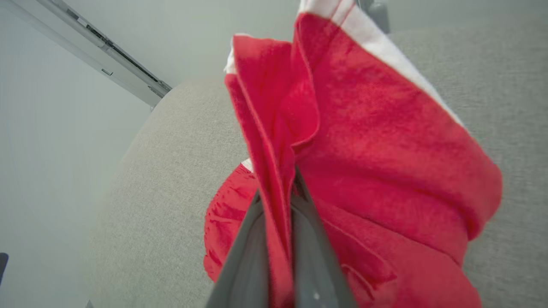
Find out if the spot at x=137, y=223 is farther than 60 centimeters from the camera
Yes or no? No.
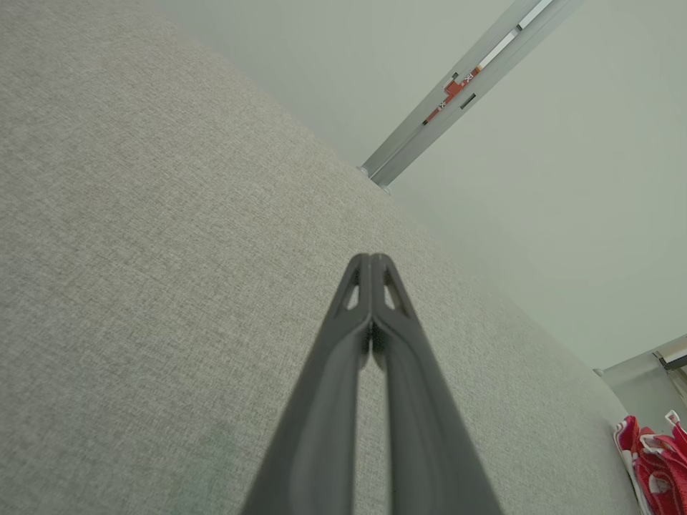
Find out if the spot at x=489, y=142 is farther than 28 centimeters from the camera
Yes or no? Yes.
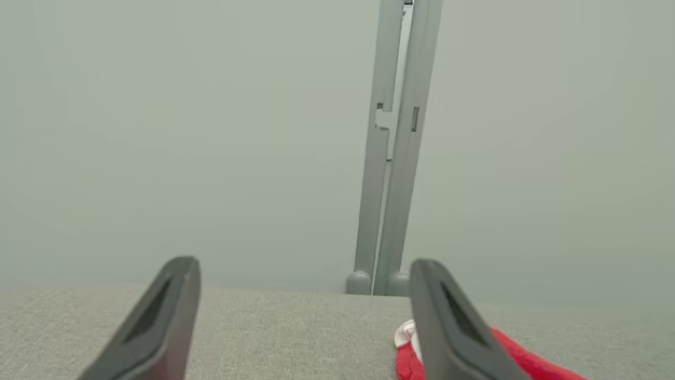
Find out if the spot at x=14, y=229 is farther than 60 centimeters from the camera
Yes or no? Yes.
